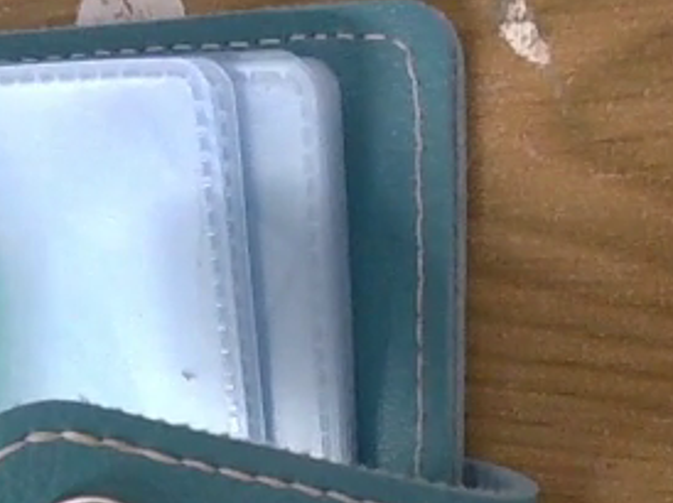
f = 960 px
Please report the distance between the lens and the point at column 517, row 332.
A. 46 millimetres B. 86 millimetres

B.

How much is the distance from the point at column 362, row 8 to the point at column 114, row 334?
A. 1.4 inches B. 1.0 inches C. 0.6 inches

A.

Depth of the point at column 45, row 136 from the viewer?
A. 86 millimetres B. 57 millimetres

A.

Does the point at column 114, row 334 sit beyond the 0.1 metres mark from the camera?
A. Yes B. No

B.

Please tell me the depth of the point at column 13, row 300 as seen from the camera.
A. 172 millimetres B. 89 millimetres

B.

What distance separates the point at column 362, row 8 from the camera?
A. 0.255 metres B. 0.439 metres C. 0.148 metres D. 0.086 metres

D.

